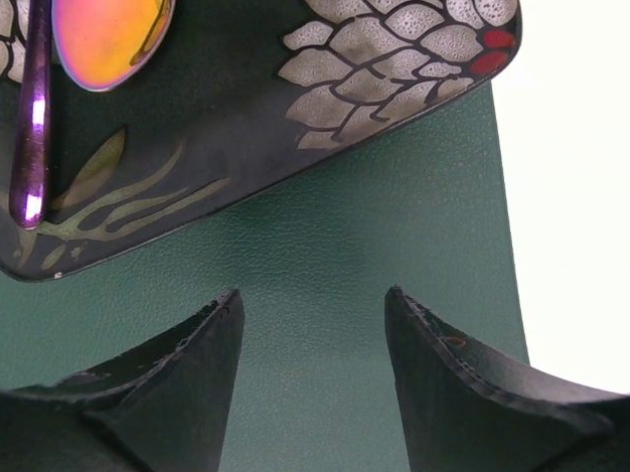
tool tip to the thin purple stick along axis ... 1.2 in
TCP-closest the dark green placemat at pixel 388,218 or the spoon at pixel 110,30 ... The dark green placemat
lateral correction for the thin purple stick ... Left by 3.8 in
